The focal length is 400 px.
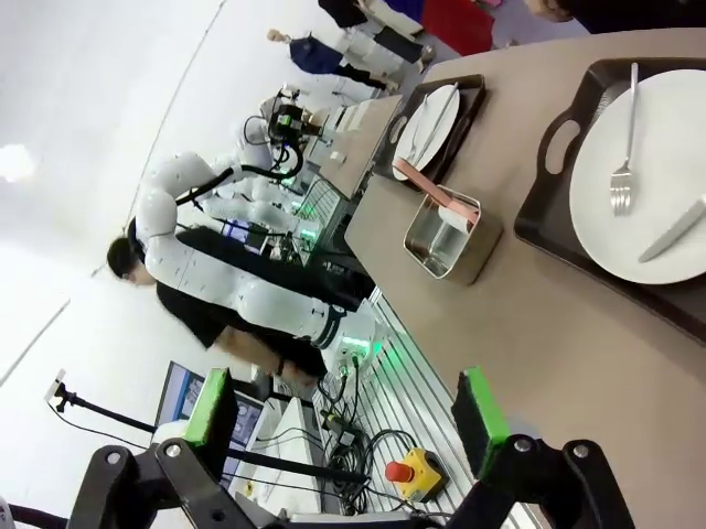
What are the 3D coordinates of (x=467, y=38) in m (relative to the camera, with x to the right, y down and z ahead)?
(0.738, -1.539, 2.243)

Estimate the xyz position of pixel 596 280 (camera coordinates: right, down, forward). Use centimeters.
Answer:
(26.2, 0.9, 38.1)

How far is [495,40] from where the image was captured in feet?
9.667

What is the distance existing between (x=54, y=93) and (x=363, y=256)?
4.716 metres

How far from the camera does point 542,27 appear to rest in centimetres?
235.5

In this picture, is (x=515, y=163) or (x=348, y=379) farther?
(x=348, y=379)

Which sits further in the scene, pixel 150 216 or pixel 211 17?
pixel 211 17

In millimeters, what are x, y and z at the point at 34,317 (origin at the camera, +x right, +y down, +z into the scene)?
(-2954, 419, 2843)

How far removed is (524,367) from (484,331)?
96mm

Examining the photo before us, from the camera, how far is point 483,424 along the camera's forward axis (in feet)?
0.343

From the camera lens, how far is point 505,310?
0.496m

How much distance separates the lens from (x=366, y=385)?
1.046 meters

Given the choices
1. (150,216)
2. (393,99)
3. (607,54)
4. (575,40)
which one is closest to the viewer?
(607,54)

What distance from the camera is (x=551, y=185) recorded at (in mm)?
484

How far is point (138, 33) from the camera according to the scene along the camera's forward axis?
3.495 metres

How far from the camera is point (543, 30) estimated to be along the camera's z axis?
2.336 m

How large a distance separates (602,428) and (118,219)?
504.7 cm

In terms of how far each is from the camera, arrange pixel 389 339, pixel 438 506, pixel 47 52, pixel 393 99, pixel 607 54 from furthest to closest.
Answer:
pixel 47 52 → pixel 393 99 → pixel 389 339 → pixel 438 506 → pixel 607 54

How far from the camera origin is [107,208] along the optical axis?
163.19 inches

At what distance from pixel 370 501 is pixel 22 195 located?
519.0cm

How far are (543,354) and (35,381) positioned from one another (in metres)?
3.342

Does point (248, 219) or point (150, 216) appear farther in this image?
point (248, 219)

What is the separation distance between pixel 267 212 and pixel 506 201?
167.9cm
